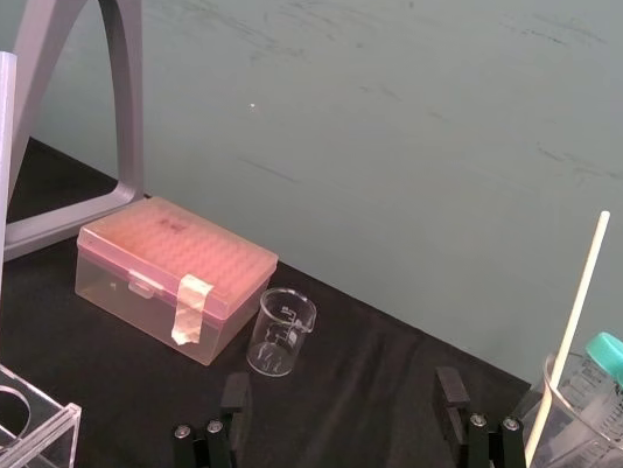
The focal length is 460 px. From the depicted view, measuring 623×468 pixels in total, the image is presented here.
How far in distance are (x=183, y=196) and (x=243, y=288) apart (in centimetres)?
53.3

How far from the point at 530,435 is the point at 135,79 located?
1.219 feet

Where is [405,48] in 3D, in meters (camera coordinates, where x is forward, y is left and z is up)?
(0.604, -0.125, 0.248)

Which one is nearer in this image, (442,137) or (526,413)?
(526,413)

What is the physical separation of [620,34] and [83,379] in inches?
25.18

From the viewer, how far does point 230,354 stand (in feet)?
1.06

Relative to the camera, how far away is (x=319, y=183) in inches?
27.98

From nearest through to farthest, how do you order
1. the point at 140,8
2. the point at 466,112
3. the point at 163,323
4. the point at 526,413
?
the point at 526,413 < the point at 163,323 < the point at 140,8 < the point at 466,112

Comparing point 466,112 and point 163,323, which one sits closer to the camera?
point 163,323

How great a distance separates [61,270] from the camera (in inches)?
13.38

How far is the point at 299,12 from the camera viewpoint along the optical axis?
2.077 ft

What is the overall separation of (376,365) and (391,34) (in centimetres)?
44.6

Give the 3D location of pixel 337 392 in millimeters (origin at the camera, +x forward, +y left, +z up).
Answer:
(324, -18, -111)

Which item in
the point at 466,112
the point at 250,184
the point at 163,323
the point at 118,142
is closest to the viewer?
the point at 163,323

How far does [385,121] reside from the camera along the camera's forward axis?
0.65 m

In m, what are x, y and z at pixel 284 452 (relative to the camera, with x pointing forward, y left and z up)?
(0.269, 0.016, -0.127)

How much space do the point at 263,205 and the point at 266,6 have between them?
0.30 metres

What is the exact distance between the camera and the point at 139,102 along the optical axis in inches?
14.94

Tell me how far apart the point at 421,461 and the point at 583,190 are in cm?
45.6

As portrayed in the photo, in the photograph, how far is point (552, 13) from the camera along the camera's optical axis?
0.54 metres

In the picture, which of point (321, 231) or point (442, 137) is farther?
point (321, 231)

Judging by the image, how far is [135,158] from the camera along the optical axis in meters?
0.41

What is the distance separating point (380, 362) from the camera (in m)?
0.37
